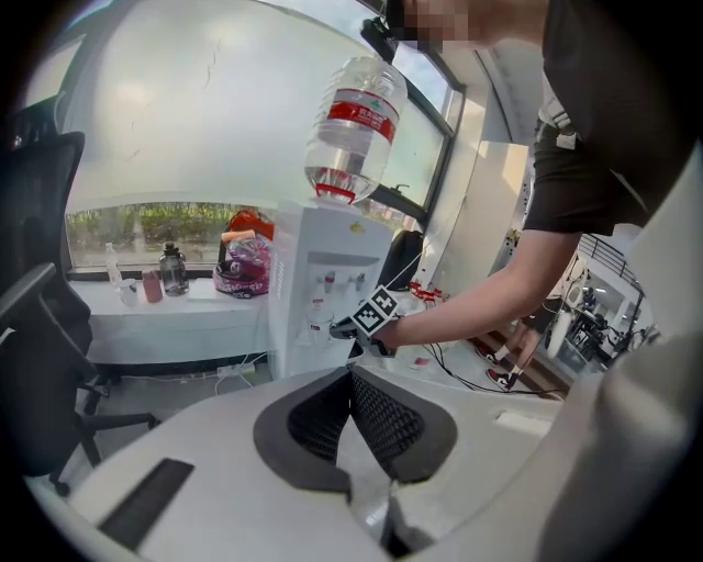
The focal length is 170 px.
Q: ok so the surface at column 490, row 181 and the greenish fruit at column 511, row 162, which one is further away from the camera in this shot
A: No greenish fruit visible.
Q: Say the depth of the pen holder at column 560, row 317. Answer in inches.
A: No pen holder in view.
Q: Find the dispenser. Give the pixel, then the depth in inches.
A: column 328, row 274, 16.9 in
